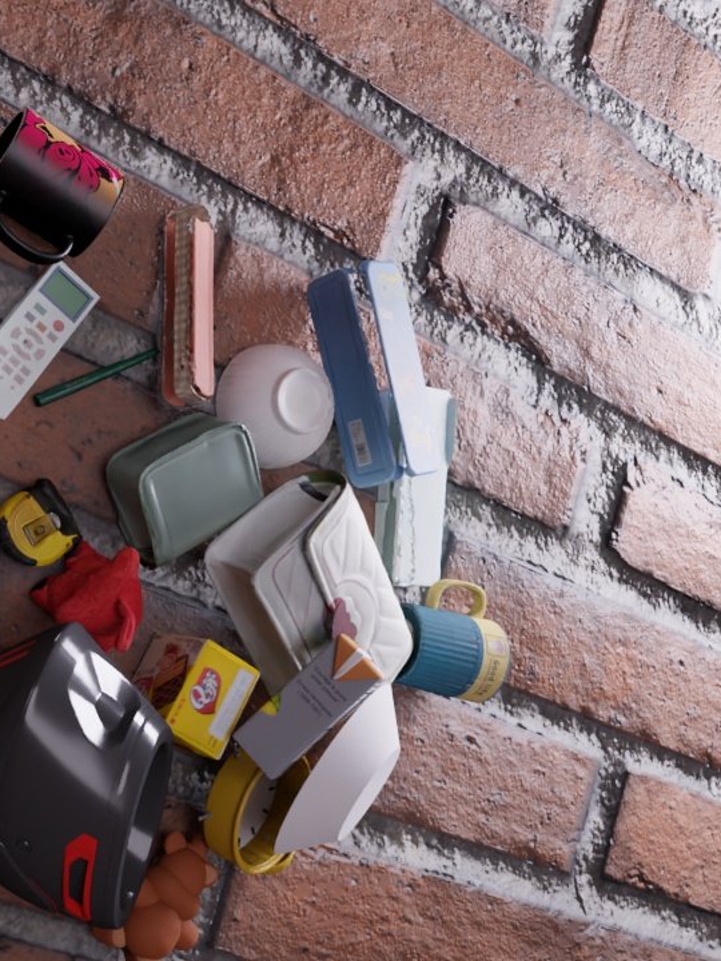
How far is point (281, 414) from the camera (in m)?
1.098
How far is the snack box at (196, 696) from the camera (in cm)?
104.9
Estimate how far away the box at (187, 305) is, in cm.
108.8
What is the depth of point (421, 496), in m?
1.178
